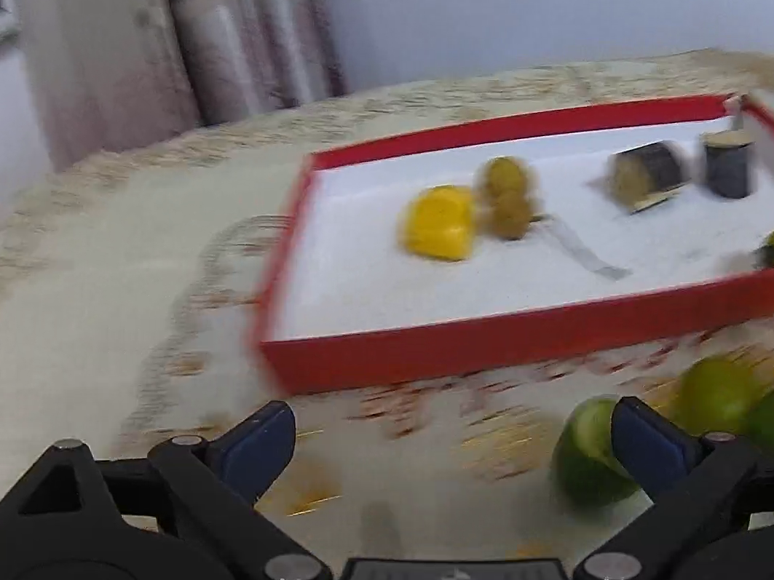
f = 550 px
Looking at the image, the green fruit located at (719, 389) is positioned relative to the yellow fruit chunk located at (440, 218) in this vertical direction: down.
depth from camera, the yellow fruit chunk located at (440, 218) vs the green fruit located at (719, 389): farther
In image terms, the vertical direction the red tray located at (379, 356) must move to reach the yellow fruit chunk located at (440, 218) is up.
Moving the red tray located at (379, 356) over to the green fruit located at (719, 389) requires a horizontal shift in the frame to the right.
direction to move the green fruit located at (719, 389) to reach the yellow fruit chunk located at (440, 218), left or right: left
